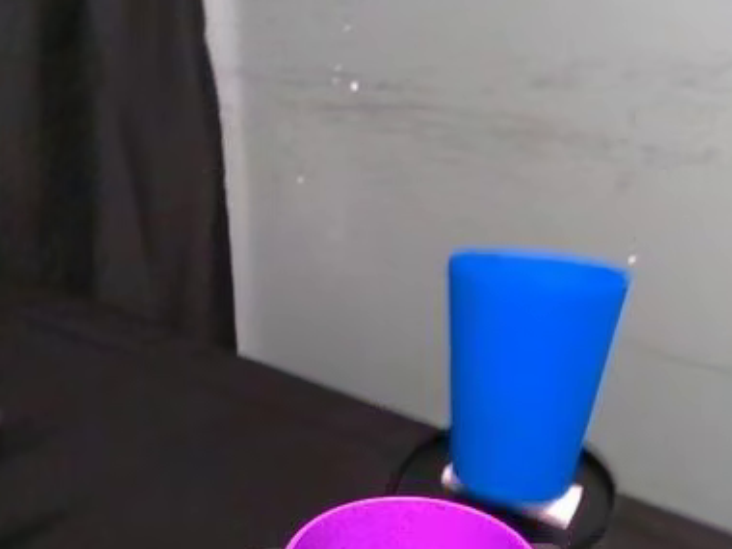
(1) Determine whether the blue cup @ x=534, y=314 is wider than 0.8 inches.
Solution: yep
